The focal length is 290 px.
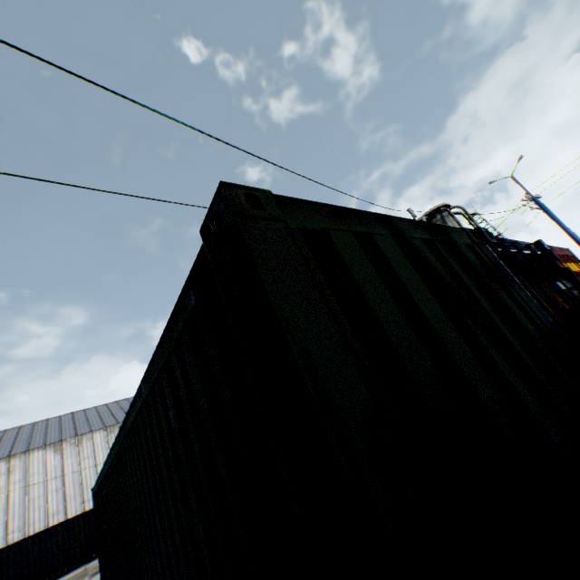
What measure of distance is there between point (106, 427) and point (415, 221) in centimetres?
4536

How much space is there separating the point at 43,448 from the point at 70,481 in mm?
5053

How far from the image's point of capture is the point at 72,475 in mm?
31734

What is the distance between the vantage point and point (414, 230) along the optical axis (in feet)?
6.48

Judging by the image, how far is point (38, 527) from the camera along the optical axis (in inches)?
1101

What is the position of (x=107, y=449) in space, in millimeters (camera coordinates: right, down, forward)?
(-21862, 19041, 34719)

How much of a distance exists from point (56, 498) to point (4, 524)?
389cm

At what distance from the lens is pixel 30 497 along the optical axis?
29.3 m

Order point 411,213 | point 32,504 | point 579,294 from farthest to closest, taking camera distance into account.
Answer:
point 32,504 → point 411,213 → point 579,294

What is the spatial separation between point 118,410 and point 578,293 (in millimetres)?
51392

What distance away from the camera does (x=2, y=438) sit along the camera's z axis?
36.4 metres

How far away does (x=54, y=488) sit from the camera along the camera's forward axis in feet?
100.0

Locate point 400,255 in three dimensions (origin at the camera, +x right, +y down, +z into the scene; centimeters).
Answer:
(62, -20, 163)

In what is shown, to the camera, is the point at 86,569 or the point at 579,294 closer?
the point at 579,294

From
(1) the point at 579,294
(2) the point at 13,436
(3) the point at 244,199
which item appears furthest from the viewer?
(2) the point at 13,436

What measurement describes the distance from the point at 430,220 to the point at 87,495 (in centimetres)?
4175

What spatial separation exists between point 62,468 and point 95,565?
20.8 m

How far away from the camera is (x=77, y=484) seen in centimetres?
3138

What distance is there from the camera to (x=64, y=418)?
138ft

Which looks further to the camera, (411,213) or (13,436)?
(13,436)

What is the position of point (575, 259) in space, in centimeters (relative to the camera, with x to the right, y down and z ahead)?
(567, -60, 577)

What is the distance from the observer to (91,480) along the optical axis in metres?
32.0
